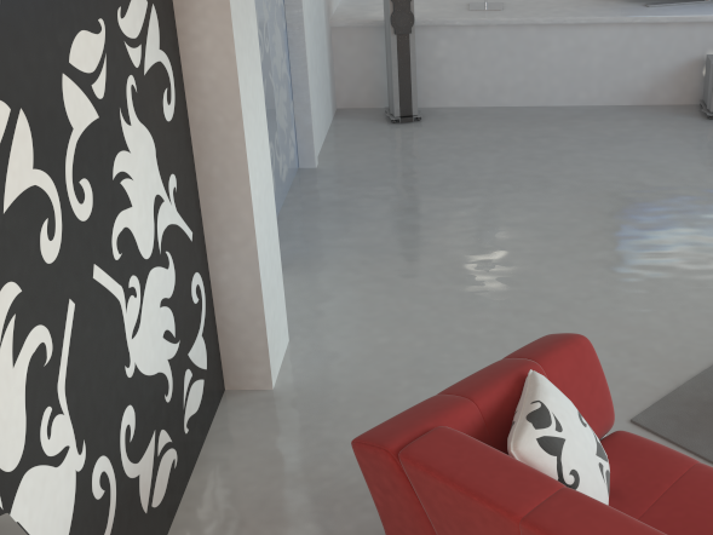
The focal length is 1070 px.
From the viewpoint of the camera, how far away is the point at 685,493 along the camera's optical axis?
10.2ft

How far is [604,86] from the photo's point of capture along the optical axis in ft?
24.6

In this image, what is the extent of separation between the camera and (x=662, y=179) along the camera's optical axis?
628 centimetres

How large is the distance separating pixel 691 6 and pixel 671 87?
0.59 metres

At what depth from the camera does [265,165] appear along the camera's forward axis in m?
4.38

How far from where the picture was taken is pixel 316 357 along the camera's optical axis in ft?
15.4

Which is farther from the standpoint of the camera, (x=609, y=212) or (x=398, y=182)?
(x=398, y=182)

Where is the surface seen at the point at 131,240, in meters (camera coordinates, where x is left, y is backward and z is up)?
(0.69, -3.37, 0.08)

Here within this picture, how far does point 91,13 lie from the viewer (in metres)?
3.05

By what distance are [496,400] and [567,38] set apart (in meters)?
4.84

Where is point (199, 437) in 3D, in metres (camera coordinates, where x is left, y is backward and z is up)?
(0.59, -4.13, -0.64)

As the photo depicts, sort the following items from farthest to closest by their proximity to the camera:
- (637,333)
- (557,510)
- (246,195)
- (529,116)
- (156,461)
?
1. (529,116)
2. (637,333)
3. (246,195)
4. (156,461)
5. (557,510)

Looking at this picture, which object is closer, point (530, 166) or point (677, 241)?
point (677, 241)

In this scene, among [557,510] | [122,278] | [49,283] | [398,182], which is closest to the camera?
[557,510]

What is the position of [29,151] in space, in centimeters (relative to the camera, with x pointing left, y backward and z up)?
(78, -265, 28)

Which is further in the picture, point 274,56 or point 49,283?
point 274,56

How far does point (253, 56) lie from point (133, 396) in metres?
1.46

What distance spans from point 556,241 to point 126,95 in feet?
9.49

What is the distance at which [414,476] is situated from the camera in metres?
2.81

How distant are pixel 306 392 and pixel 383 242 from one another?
145cm

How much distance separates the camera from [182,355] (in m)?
3.91

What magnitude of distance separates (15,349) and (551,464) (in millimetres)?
1396

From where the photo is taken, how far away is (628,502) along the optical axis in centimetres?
310
